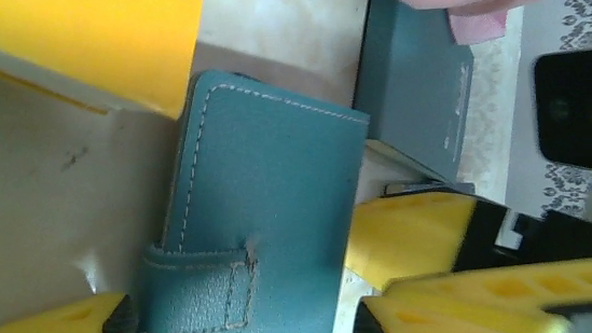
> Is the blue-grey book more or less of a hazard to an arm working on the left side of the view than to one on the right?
Less.
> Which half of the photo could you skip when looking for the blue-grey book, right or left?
Left.
